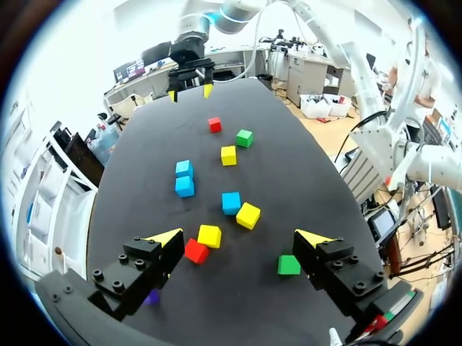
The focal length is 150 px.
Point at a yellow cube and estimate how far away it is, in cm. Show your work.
Pixel: (247, 216)
Endpoints: (239, 211), (257, 220)
Size in pixels = √((257 - 239)² + (220 - 211)²) = 20 px
Real size ≈ 3.3 cm
Depth = focal length · real size / size in pixels = 150 · 3.3 / 20 = 24.8 cm
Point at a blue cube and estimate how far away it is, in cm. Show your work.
Pixel: (232, 205)
Endpoints: (231, 192), (231, 215)
Size in pixels = 215 - 192 = 23 px
Real size ≈ 4.0 cm
Depth = focal length · real size / size in pixels = 150 · 4.0 / 23 = 26.1 cm
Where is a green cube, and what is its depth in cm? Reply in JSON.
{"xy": [289, 266], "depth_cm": 18.5}
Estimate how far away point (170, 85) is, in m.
0.330
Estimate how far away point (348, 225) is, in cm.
23.3
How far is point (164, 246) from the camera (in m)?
0.073
